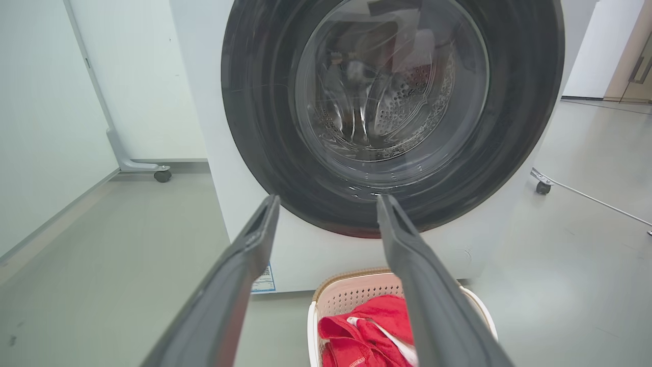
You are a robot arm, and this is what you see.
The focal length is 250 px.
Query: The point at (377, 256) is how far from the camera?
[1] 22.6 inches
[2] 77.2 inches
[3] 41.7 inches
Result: 1
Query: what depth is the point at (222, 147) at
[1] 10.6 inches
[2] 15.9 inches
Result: 2
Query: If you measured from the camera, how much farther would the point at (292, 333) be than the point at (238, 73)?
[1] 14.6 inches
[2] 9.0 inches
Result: 2
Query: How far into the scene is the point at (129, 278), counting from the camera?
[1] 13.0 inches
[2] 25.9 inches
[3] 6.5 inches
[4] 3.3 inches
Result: 2
